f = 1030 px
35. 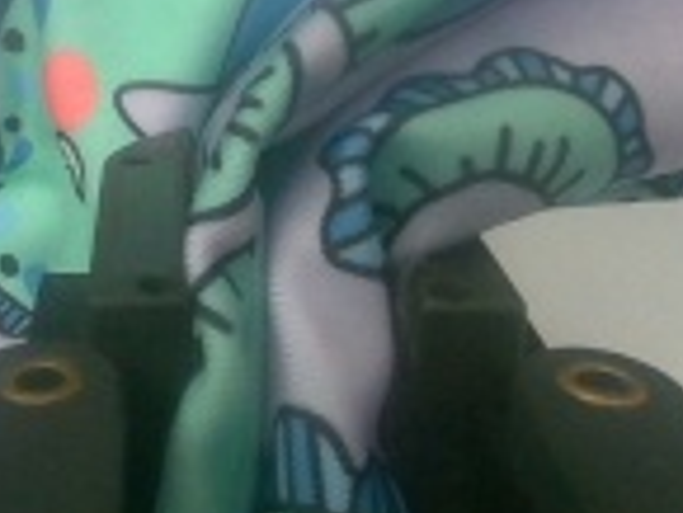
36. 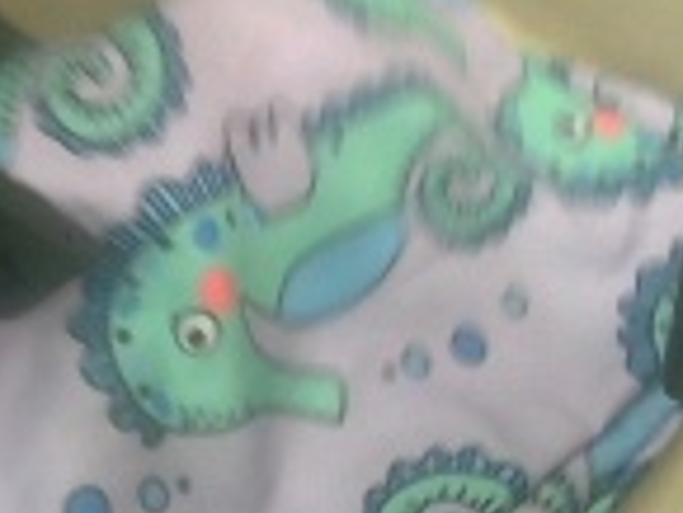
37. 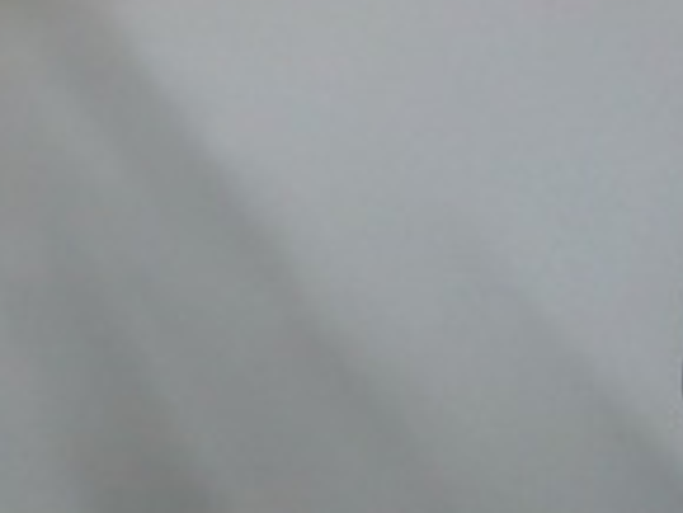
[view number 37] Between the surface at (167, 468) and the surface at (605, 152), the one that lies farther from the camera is the surface at (605, 152).
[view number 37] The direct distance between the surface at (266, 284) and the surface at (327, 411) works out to 3.4 centimeters.
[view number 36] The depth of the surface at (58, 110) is 20.7 centimeters.
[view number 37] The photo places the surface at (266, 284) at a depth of 23.3 centimeters.
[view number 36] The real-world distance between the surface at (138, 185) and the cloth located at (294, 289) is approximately 3.9 centimeters.
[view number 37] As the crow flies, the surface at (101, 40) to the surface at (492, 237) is 12.0 centimeters.
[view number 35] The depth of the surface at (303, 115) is 8.4 centimeters.
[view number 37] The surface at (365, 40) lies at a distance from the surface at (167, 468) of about 13.7 centimeters.
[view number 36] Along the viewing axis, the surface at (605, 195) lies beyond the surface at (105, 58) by 4.2 centimeters.
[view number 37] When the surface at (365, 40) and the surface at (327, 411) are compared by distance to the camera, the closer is the surface at (327, 411).
